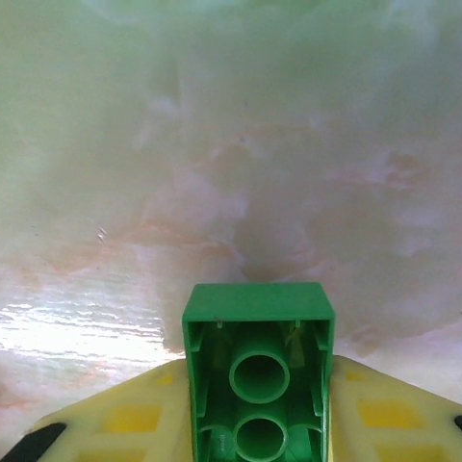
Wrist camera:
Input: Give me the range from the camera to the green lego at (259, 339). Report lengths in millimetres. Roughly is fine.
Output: 80
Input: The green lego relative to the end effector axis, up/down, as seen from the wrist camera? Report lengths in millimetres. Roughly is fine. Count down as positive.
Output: -18
